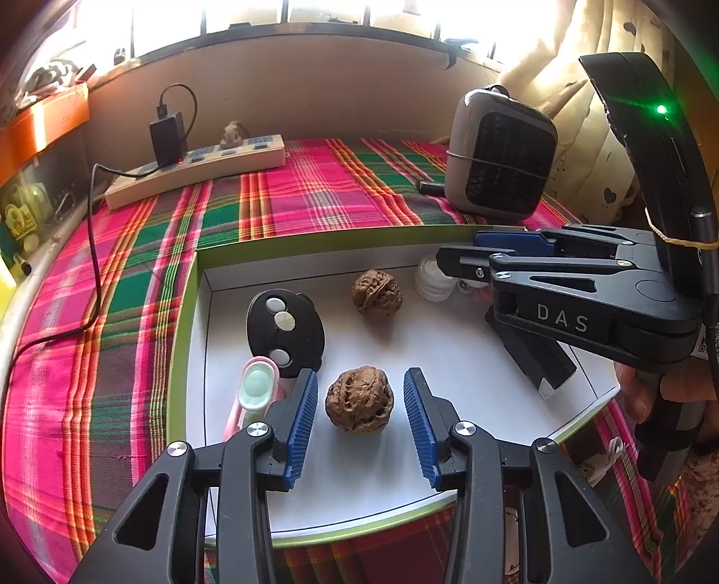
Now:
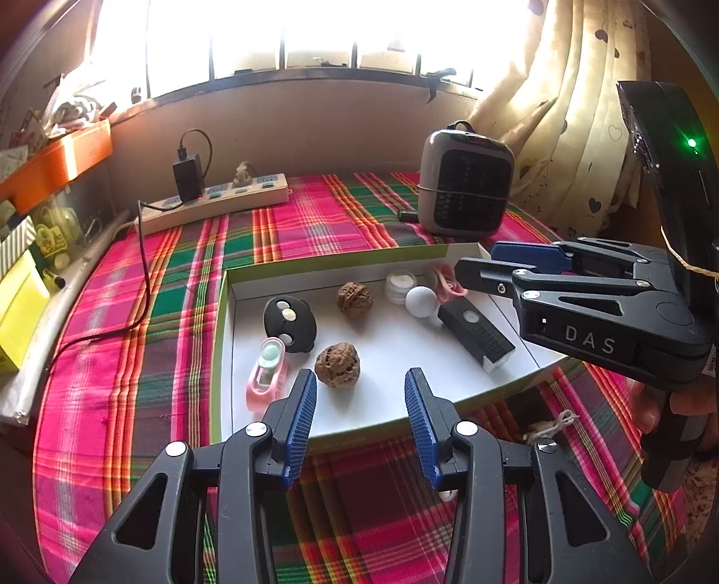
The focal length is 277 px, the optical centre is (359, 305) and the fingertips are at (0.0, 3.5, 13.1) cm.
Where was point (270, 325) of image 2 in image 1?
[256, 336]
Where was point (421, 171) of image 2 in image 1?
[449, 137]
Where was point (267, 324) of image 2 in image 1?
[251, 334]
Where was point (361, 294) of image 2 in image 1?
[389, 289]
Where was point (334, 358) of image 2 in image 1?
[358, 396]
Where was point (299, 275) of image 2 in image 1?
[298, 258]
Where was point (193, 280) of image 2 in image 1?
[161, 262]
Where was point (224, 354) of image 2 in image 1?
[191, 372]
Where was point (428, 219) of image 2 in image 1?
[457, 193]
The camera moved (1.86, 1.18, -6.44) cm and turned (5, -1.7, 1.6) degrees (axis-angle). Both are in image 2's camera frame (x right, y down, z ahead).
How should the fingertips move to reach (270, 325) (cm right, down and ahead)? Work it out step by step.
Match in image 1: (256, 336)
Lens distortion: small
With the camera's turn undone = (256, 336) rotated by (-5, 1.7, -1.6) degrees = (265, 363)
Parallax in y = 363 - 325 = 38 px
Pixels from centre = 363 - 305 = 58 px
Depth = (focal length * move down - pixels from centre * move ahead) / parallax = (277 * 1.18 - 58 * (-6.44)) / 38 = (326.86 - (-373.52)) / 38 = 700.38 / 38 = 18.4 cm
Right of the camera: about -6.2 cm
Down from the camera: about 1.4 cm
From the fingertips = (right, down, depth) - fingertips = (-6.2, 1.4, 18.4) - (0.0, 3.5, 13.1) = (-6.2, -2.1, 5.3) cm
Between the fingers? no
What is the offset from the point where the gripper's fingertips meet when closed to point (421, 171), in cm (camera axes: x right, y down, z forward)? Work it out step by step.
Match in image 1: (449, 137)
Lens distortion: too large to triangulate
Depth: about 29.0 cm
Right of the camera: about 7.2 cm
Down from the camera: about -15.6 cm
From the fingertips = (right, down, depth) - fingertips = (7.2, -15.6, 29.0) - (0.0, 3.5, 13.1) = (7.2, -19.1, 15.9) cm
Between the fingers? no
